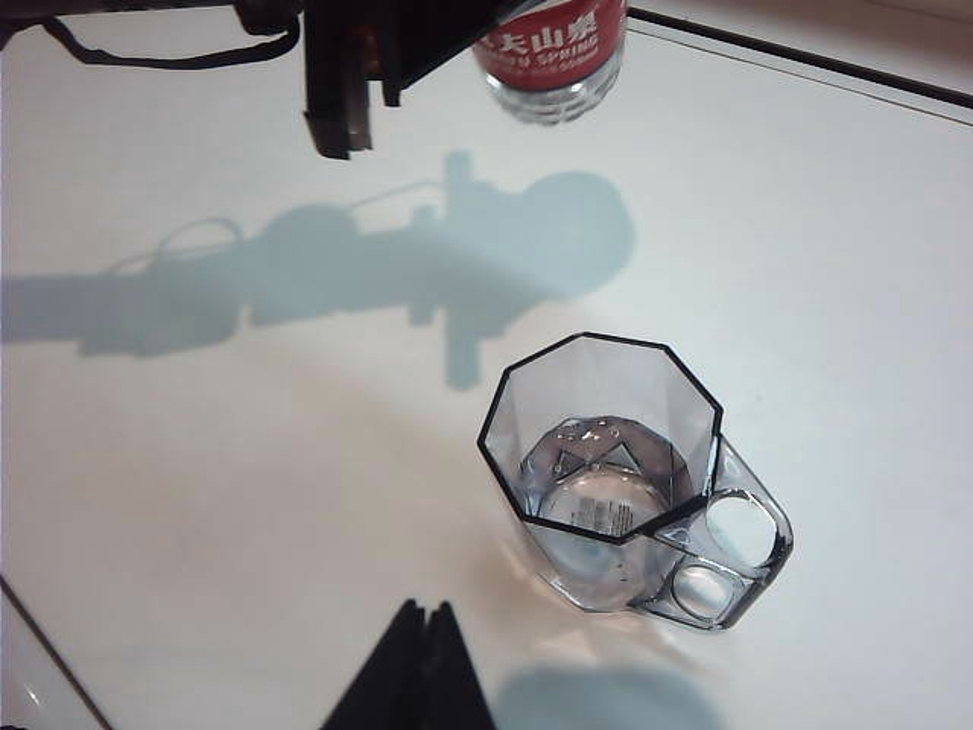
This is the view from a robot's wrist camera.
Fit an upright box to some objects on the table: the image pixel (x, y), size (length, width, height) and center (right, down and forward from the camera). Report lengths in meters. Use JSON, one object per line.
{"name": "clear plastic mug", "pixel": [614, 461], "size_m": [0.109, 0.074, 0.098], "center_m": [0.061, 0.054, 0.266]}

